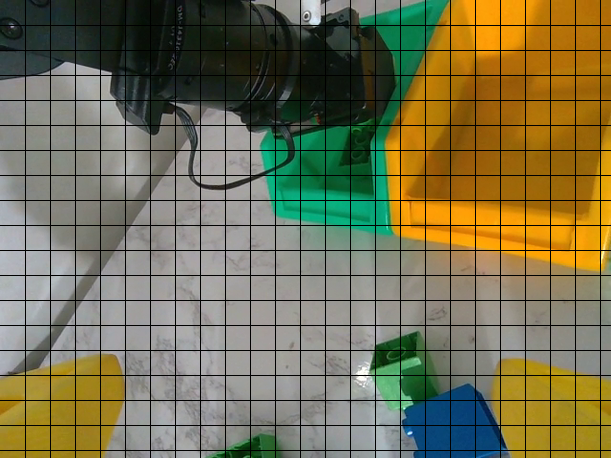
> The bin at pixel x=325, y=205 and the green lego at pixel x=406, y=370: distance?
Roughly 14cm.
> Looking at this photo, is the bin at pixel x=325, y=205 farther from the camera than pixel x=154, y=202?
No.
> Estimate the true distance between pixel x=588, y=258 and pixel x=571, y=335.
Roughly 5cm.
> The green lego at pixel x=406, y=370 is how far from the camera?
Roughly 22cm.
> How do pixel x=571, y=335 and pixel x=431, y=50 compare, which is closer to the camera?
Pixel x=571, y=335.
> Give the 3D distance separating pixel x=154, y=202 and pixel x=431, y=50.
Roughly 43cm.
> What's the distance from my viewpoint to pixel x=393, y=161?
Roughly 24cm.
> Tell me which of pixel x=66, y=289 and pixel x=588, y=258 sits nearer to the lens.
Pixel x=588, y=258.
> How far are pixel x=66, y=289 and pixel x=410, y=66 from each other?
Roughly 57cm.
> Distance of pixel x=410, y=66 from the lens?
Roughly 26cm.
